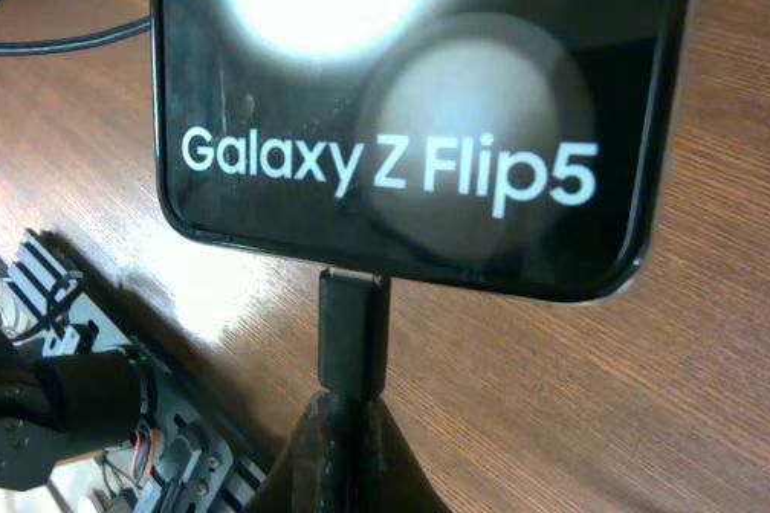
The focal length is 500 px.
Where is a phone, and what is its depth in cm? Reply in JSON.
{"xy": [414, 109], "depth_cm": 6.0}
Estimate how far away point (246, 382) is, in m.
0.327
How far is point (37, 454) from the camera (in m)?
0.255
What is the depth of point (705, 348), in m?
0.211
